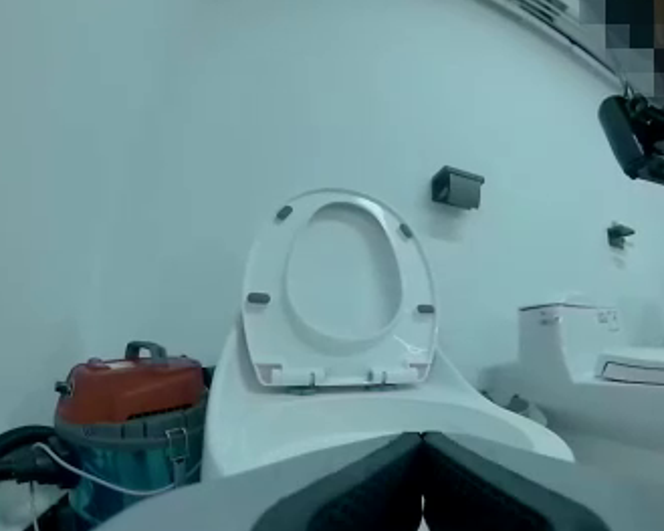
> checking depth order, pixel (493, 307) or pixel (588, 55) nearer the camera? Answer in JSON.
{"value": "pixel (493, 307)"}
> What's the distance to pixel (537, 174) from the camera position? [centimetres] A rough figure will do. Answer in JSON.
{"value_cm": 120}
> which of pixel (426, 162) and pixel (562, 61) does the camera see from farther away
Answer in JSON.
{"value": "pixel (562, 61)"}
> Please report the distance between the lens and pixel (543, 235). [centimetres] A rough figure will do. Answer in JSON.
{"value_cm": 114}
